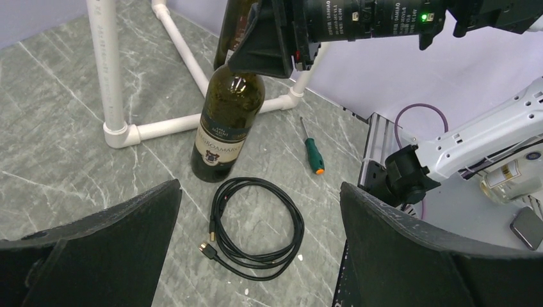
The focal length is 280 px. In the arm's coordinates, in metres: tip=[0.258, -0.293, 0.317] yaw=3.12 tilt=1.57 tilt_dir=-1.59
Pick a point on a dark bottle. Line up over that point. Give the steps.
Dark bottle: pixel (236, 91)
Where the gripper would land: (194, 300)
Error right in the picture ≈ -0.008 m (measured in the arm's xy plane; from this camera angle, the point appears right of the landing spot)
Error up in the picture ≈ 0.190 m
Picture right, in the arm's axes = (cos(yaw), sin(yaw)) = (cos(3.12), sin(3.12)) = (-1.000, 0.022)
Picture up, in the arm's axes = (-sin(yaw), cos(yaw)) = (-0.022, -1.000)
Move = error right · picture right + error up · picture up = -0.008 · (-1.000, 0.022) + 0.190 · (-0.022, -1.000) = (0.004, -0.190) m
Target = tip + move = (0.258, -0.293) + (0.004, -0.190) = (0.262, -0.483) m
Length of the move = √(0.004² + (-0.190)²) = 0.190 m
Lined up already (within 0.02 m)? 0.190 ≥ 0.02, so no
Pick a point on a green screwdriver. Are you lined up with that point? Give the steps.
Green screwdriver: pixel (314, 155)
Where the gripper would land: (194, 300)
Error right in the picture ≈ 0.190 m
Error up in the picture ≈ 0.282 m
Picture right, in the arm's axes = (cos(yaw), sin(yaw)) = (cos(3.12), sin(3.12)) = (-1.000, 0.022)
Picture up, in the arm's axes = (-sin(yaw), cos(yaw)) = (-0.022, -1.000)
Move = error right · picture right + error up · picture up = 0.190 · (-1.000, 0.022) + 0.282 · (-0.022, -1.000) = (-0.196, -0.278) m
Target = tip + move = (0.258, -0.293) + (-0.196, -0.278) = (0.062, -0.571) m
Length of the move = √((-0.196)² + (-0.278)²) = 0.340 m
Lined up (within 0.02 m)? 0.340 ≥ 0.02, so no
